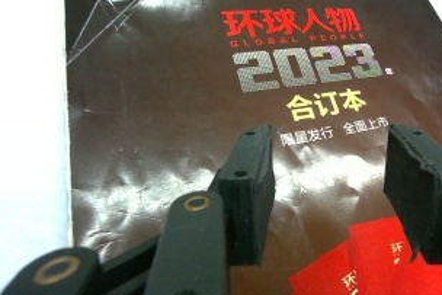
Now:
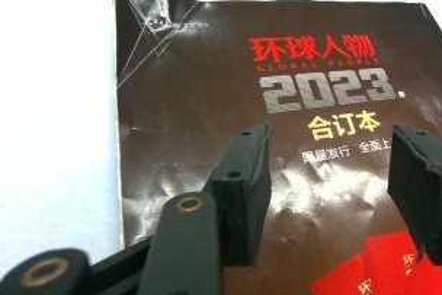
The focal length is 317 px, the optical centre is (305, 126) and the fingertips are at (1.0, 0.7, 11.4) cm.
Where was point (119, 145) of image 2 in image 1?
[69, 130]
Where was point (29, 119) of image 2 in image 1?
out of view
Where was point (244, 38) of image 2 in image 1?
[216, 11]
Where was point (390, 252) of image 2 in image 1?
[377, 240]
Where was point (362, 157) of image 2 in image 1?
[347, 139]
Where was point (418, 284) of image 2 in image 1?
[406, 274]
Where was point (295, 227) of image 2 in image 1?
[273, 216]
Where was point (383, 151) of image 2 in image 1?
[369, 133]
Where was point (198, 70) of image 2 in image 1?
[163, 45]
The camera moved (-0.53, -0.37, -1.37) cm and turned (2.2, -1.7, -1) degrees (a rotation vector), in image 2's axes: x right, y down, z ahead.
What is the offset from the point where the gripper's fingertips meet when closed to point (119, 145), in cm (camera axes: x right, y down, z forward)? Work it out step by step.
In image 1: (69, 130)
Lens distortion: small
Corrected for the turn = (69, 130) rotated by (-2.2, 1.7, 1) degrees = (83, 138)
Parallax in x = 83 - 119 = -36 px
Pixels from centre = 83 - 305 = -222 px
Depth = (focal length * move right - pixels from centre * move ahead) / parallax = (317 * (-0.53) - (-222) * (-1.37)) / (-36) = (-168.01 - 304.14) / (-36) = -472.15 / (-36) = 13.1 cm
Right of the camera = (x - centre x) * depth / focal length = (119 - 305) * 13.1 / 317 = -7.7 cm
Down from the camera = (y - centre y) * depth / focal length = (145 - 126) * 13.1 / 317 = 0.8 cm
From the fingertips = (right, down, depth) - fingertips = (-7.7, 0.8, 13.1) - (1.0, 0.7, 11.4) = (-8.7, 0.1, 1.7) cm
Is that point where the fingertips would close? no
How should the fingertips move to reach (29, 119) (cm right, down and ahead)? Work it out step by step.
In image 1: out of view, so can't triangulate
Estimated depth: about 12.8 cm
Right of the camera: about -11.3 cm
Down from the camera: about -0.3 cm
From the fingertips = (right, down, depth) - fingertips = (-11.3, -0.3, 12.8) - (1.0, 0.7, 11.4) = (-12.3, -1.0, 1.4) cm
Is that point where the fingertips would close? no
